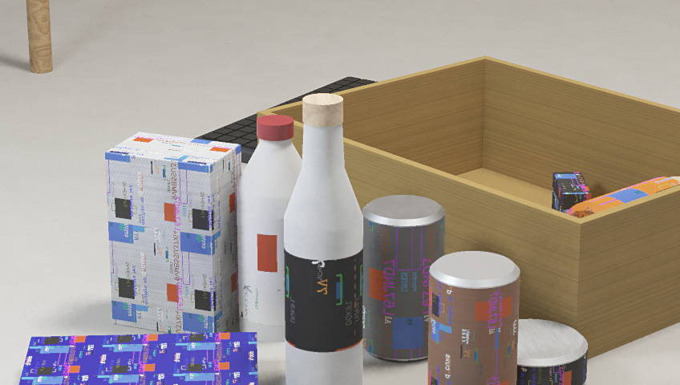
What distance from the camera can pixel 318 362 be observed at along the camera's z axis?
143.6 cm

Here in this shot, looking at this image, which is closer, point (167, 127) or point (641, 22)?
point (167, 127)

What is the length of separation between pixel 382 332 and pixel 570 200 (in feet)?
1.11

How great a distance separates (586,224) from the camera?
1.47 m

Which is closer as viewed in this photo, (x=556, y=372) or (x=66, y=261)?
(x=556, y=372)

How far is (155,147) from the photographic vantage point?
1546mm

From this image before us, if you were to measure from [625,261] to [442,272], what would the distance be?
21.7cm

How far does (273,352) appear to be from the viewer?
153.0 cm

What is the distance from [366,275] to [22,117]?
76.5 centimetres

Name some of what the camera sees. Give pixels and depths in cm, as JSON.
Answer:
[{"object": "can", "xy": [399, 274], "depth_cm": 148.2}, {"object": "bottle", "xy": [265, 227], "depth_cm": 151.7}]

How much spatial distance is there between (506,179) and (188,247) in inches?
19.54

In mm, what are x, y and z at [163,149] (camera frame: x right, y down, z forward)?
(-143, -35, 1540)

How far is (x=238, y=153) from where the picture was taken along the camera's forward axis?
5.088ft

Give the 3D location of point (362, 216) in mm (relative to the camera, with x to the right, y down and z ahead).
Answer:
(17, 18, 1425)

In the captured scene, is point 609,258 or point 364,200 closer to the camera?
point 609,258

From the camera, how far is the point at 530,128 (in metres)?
1.90

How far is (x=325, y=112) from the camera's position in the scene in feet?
4.55

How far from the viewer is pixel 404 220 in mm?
1470
